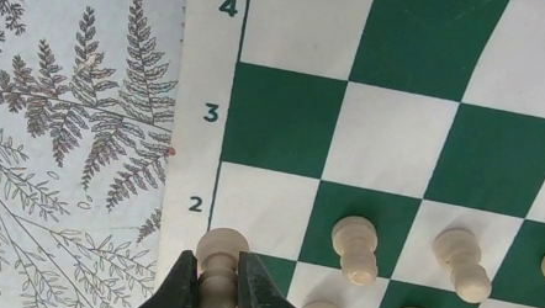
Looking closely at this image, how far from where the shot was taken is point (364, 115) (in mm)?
184

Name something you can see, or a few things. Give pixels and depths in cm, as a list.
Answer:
- board (485, 157): 18.8 cm
- pawn (223, 259): 12.9 cm

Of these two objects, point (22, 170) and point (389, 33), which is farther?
point (22, 170)

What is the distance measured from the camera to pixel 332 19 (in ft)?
0.562

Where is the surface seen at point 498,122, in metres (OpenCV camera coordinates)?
(0.074, -0.010, 0.183)

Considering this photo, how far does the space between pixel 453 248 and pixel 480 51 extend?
0.228 ft

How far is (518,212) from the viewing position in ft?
0.645

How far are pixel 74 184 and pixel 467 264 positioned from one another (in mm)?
147

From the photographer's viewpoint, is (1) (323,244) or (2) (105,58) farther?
(1) (323,244)

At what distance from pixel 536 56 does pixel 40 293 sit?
21.3 centimetres

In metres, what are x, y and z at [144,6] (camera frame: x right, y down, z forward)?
(-0.042, -0.048, 0.174)

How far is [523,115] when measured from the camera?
18.2cm

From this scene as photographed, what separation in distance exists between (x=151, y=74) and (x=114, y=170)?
0.042m

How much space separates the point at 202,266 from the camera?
0.412 ft

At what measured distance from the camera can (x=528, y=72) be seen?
0.576 ft

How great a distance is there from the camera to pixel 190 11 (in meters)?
0.172

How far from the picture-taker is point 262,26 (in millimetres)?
173
